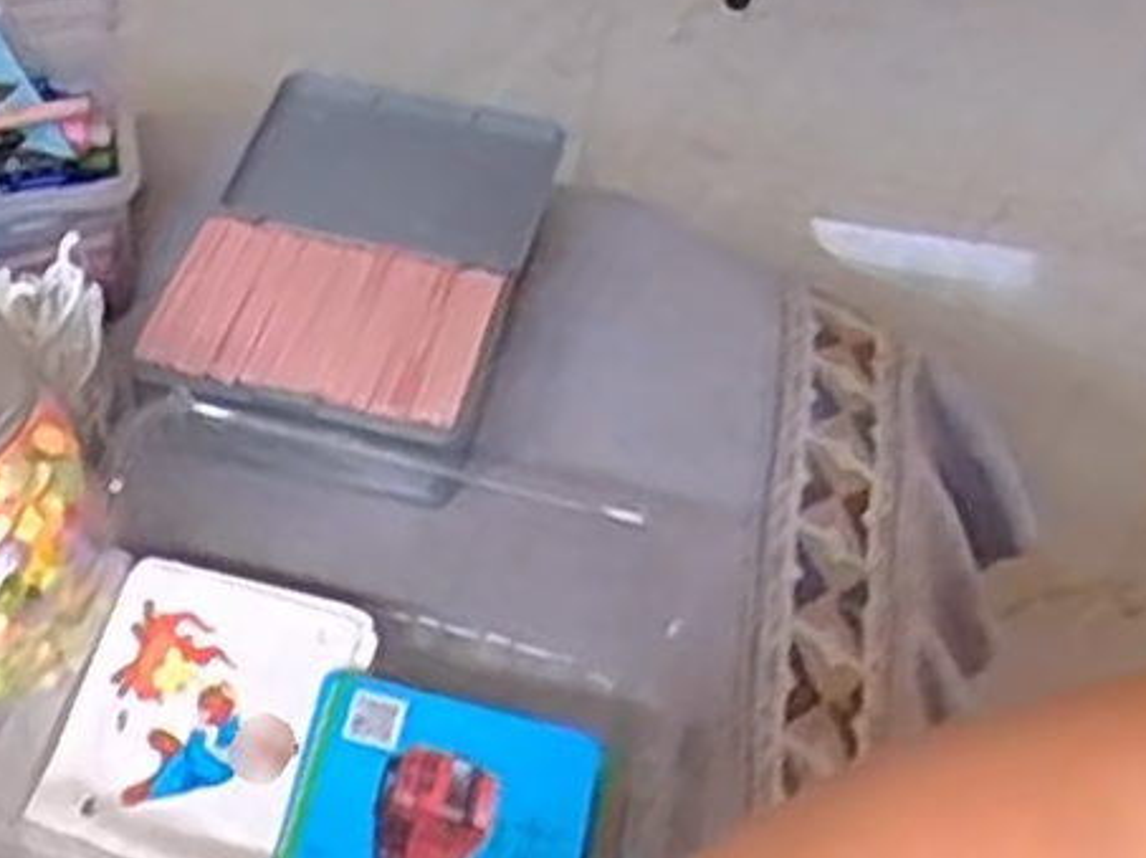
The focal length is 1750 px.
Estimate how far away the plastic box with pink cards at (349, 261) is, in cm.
67.1
